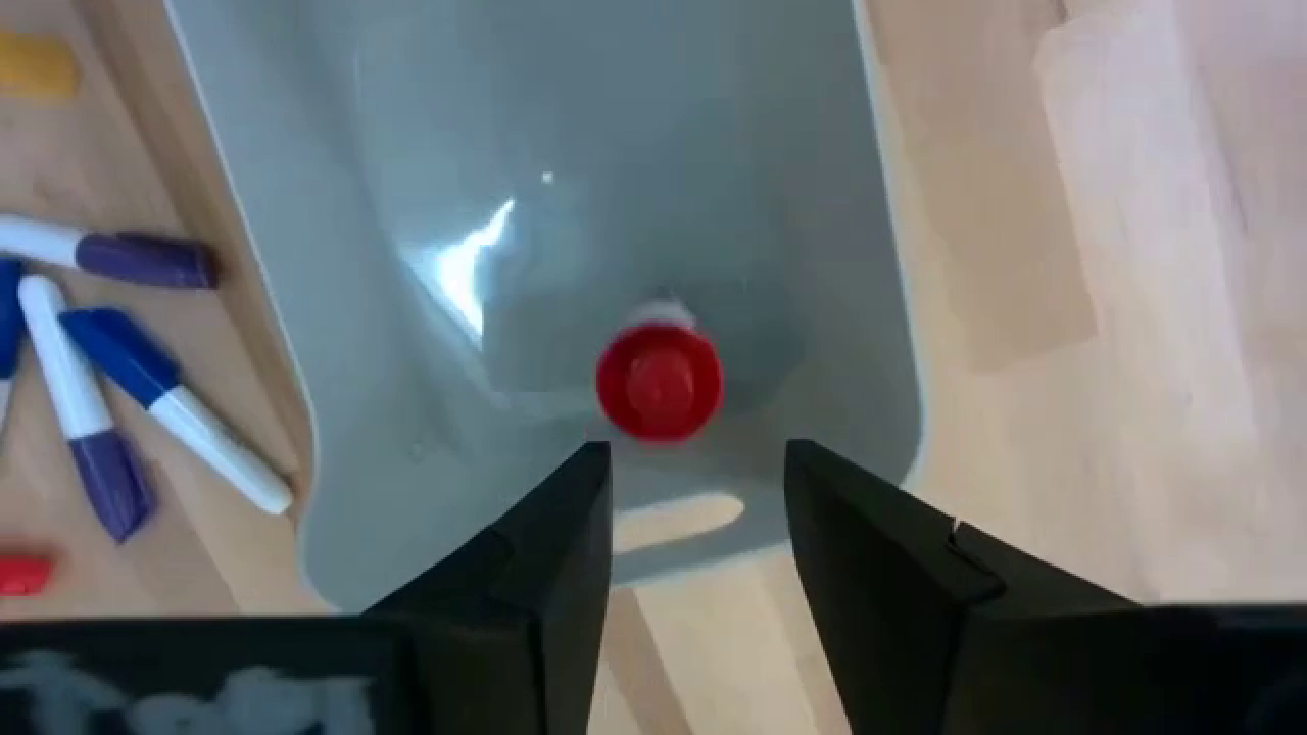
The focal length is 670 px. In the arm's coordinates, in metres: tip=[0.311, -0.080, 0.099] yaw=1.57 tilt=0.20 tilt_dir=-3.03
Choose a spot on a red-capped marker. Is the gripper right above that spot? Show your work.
Red-capped marker: at (658, 382)
Spot straight below the gripper: (691, 369)
Gap right in the image ≈ -0.009 m
Gap up in the image ≈ 0.019 m
Image right, in the arm's axes = (cos(yaw), sin(yaw)) = (cos(1.57), sin(1.57)) = (0.001, 1.000)
Image up, in the arm's axes = (-sin(yaw), cos(yaw)) = (-1.000, 0.001)
Move = gap right · image right + gap up · image up = -0.009 · (0.001, 1.000) + 0.019 · (-1.000, 0.001) = (-0.019, -0.009) m
Target = tip + move = (0.311, -0.080) + (-0.019, -0.009) = (0.292, -0.089) m
Length of the move = √((-0.019)² + (-0.009)²) = 0.021 m
Lined up (within 0.02 m)? 0.021 ≥ 0.02, so no
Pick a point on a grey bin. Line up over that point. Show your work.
Grey bin: at (817, 246)
Spot straight below the gripper: (691, 369)
Gap right in the image ≈ 0.033 m
Gap up in the image ≈ 0.039 m
Image right, in the arm's axes = (cos(yaw), sin(yaw)) = (cos(1.57), sin(1.57)) = (0.001, 1.000)
Image up, in the arm's axes = (-sin(yaw), cos(yaw)) = (-1.000, 0.001)
Move = gap right · image right + gap up · image up = 0.033 · (0.001, 1.000) + 0.039 · (-1.000, 0.001) = (-0.039, 0.033) m
Target = tip + move = (0.311, -0.080) + (-0.039, 0.033) = (0.272, -0.047) m
Length of the move = √((-0.039)² + 0.033²) = 0.051 m
Lined up before moving (within 0.02 m)? 0.051 ≥ 0.02, so no
